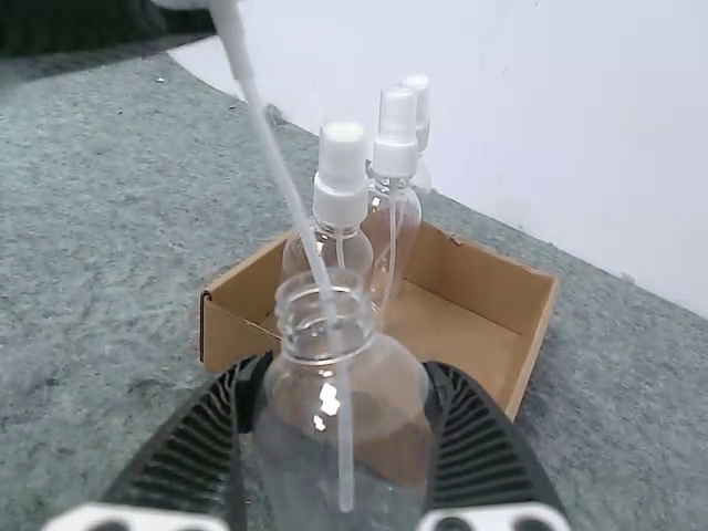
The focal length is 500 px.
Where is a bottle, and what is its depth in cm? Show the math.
Location: (394, 403)
Edges: (256, 399), (436, 399)
Size in the image = 436 - 256 = 180 px
Physical size ~ 4.2 cm
Distance = focal length * physical size / size in the image = 500 * 4.2 / 180 = 11.7 cm
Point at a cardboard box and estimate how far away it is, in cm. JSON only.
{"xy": [472, 310], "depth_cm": 33.4}
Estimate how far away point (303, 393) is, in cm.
11.1
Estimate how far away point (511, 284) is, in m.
0.315
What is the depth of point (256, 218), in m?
0.385
